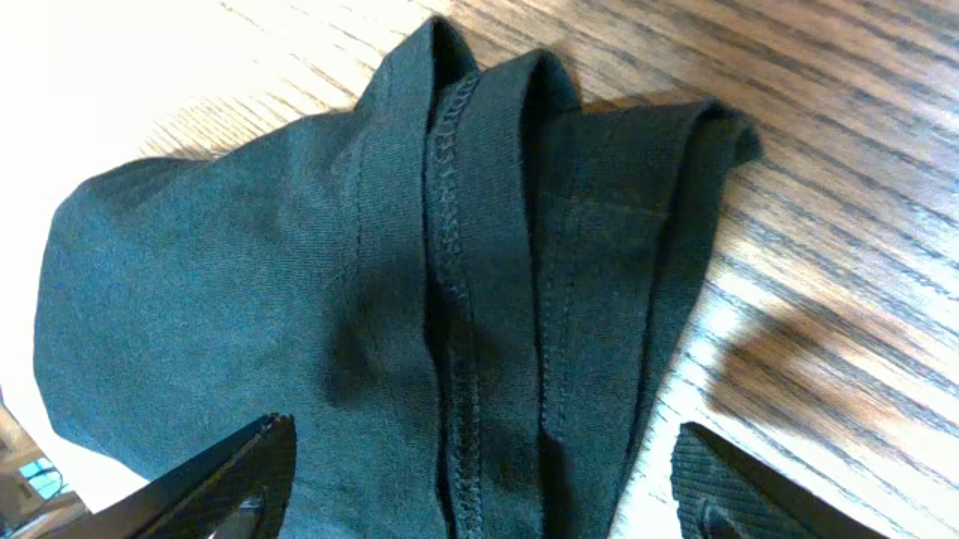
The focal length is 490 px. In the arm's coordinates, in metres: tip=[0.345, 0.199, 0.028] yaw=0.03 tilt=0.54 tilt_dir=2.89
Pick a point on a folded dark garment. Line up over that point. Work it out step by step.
Folded dark garment: at (376, 285)
Spot straight below the gripper: (511, 406)
Offset right in the picture ≈ -0.032 m
Offset up in the picture ≈ 0.024 m
Picture right, in the arm's axes = (cos(yaw), sin(yaw)) = (cos(0.03), sin(0.03)) = (1.000, 0.030)
Picture up, in the arm's axes = (-sin(yaw), cos(yaw)) = (-0.030, 1.000)
Move = offset right × picture right + offset up × picture up = -0.032 × (1.000, 0.030) + 0.024 × (-0.030, 1.000) = (-0.033, 0.023) m
Goal = tip + move = (0.345, 0.199) + (-0.033, 0.023) = (0.312, 0.222) m
Distance to move = √((-0.033)² + 0.023²) = 0.040 m
Lined up before the move (within 0.02 m)? 0.040 ≥ 0.02, so no
